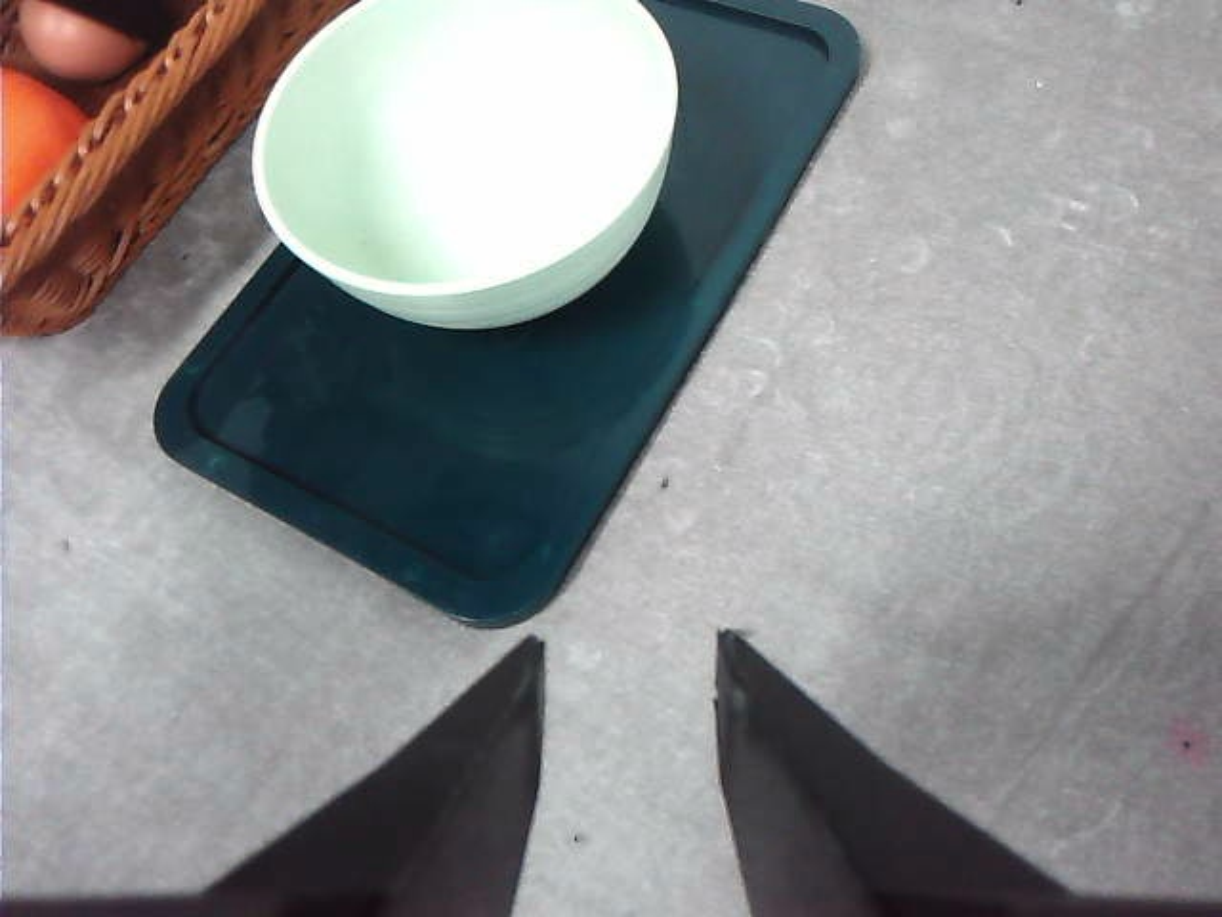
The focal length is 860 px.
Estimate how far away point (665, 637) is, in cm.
25.7
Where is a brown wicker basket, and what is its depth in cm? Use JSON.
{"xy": [167, 119], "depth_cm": 31.5}
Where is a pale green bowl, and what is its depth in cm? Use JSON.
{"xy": [461, 153], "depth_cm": 31.8}
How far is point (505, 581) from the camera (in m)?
0.26
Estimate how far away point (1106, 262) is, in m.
0.29
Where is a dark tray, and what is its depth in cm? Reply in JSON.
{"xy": [455, 459], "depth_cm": 28.6}
